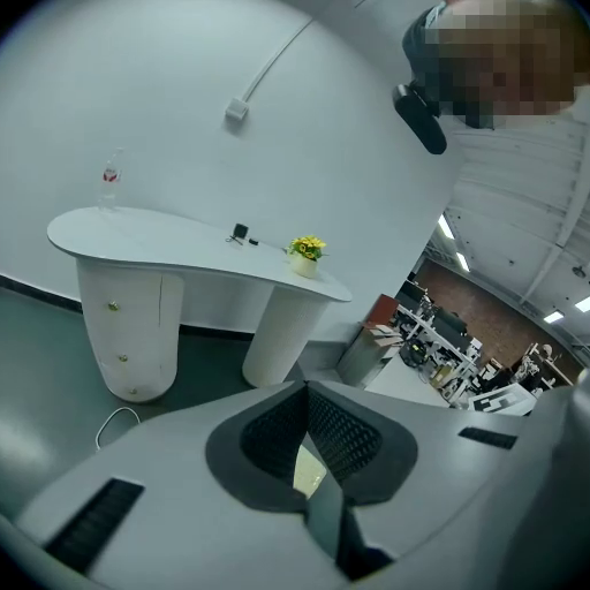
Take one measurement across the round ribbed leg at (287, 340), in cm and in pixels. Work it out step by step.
Actual size ≈ 24.7 cm
Edges: (258, 329), (303, 347)
Size in the image = √((303 − 258)² + (347 − 329)²) = 48 px
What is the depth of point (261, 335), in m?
0.869
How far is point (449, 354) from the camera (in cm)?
298.7
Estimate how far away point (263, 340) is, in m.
0.858
